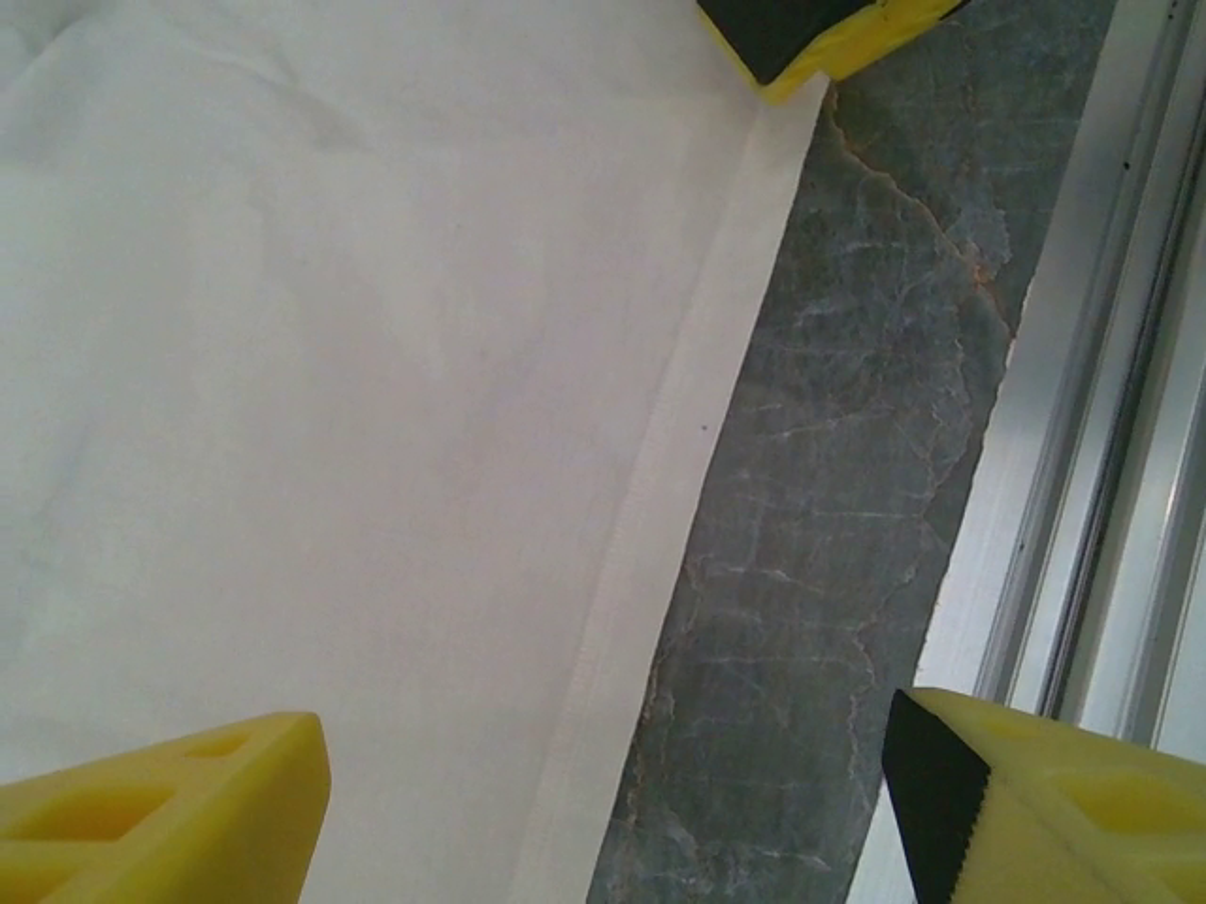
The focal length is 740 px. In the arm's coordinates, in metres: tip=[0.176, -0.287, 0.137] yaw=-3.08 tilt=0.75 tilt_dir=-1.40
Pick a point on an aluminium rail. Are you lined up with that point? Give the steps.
Aluminium rail: at (1112, 377)
Spot straight below the gripper: (656, 698)
Gap right in the image ≈ 0.140 m
Gap up in the image ≈ 0.089 m
Image right, in the arm's axes = (cos(yaw), sin(yaw)) = (cos(-3.08), sin(-3.08)) = (-0.998, -0.062)
Image up, in the arm's axes = (-sin(yaw), cos(yaw)) = (0.062, -0.998)
Move = gap right * image right + gap up * image up = 0.140 * (-0.998, -0.062) + 0.089 * (0.062, -0.998) = (-0.134, -0.098) m
Target = tip + move = (0.176, -0.287) + (-0.134, -0.098) = (0.042, -0.385) m
Length of the move = sqrt((-0.134)^2 + (-0.098)^2) = 0.166 m
Lined up (within 0.02 m)? 0.166 >= 0.02, so no
